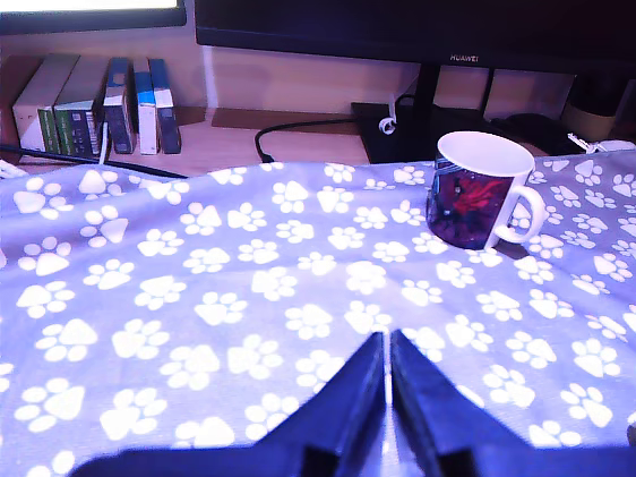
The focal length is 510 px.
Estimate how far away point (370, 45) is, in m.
0.516
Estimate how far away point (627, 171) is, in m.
0.583
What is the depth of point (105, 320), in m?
0.327
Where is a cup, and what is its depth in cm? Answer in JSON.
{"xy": [481, 211], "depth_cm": 41.6}
